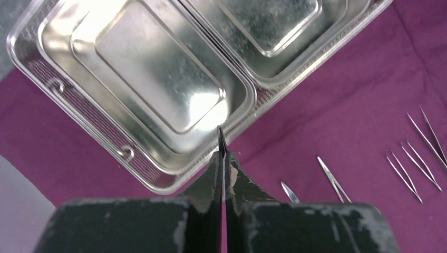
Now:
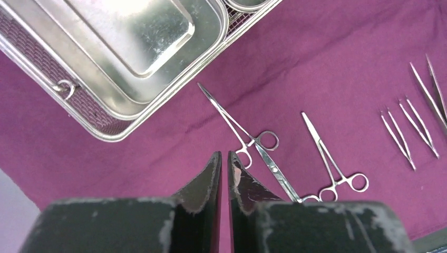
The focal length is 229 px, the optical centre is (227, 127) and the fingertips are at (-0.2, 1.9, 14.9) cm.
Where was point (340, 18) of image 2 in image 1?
[345, 80]
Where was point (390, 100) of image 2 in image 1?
[393, 144]
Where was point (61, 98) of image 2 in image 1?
[124, 160]
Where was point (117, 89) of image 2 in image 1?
[161, 144]
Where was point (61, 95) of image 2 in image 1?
[124, 158]
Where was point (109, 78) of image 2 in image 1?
[154, 135]
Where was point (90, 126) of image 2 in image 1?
[145, 181]
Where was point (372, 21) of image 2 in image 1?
[371, 82]
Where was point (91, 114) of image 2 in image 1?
[144, 169]
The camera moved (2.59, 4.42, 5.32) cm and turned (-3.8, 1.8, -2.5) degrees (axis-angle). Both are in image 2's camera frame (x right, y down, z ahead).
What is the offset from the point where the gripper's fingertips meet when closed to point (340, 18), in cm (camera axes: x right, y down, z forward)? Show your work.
In image 1: (345, 80)
Lens distortion: small
Without the rotation = (345, 80) rotated by (3.8, -1.8, 2.5) degrees = (340, 70)
Shift in y = 70 − 18 = 52 px
Pixels from centre = 70 − 127 = -57 px
Depth = (focal length × move down − pixels from centre × move ahead) / shift = (229 × 4.42 − (-57) × 5.32) / 52 = (1012.18 − (-303.24)) / 52 = 1315.42 / 52 = 25.3 cm
Right of the camera ≈ 12.8 cm
Down from the camera ≈ -12.2 cm
Offset = (right, down, depth) − fingertips = (12.8, -12.2, 25.3) − (-0.2, 1.9, 14.9) = (13.0, -14.1, 10.4) cm
Would closing now pinch that exact spot? no
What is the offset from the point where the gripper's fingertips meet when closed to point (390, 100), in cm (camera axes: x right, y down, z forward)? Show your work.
In image 1: (393, 144)
Lens distortion: small
Without the rotation = (393, 144) rotated by (3.8, -1.8, 2.5) degrees = (381, 135)
Shift in y = 135 − 100 = 35 px
Pixels from centre = 135 − 127 = 8 px
Depth = (focal length × move down − pixels from centre × move ahead) / shift = (229 × 4.42 − 8 × 5.32) / 35 = (1012.18 − 42.56) / 35 = 969.62 / 35 = 27.7 cm
Right of the camera ≈ 20.1 cm
Down from the camera ≈ -3.2 cm
Offset = (right, down, depth) − fingertips = (20.1, -3.2, 27.7) − (-0.2, 1.9, 14.9) = (20.3, -5.1, 12.8) cm
Would closing now pinch that exact spot? no
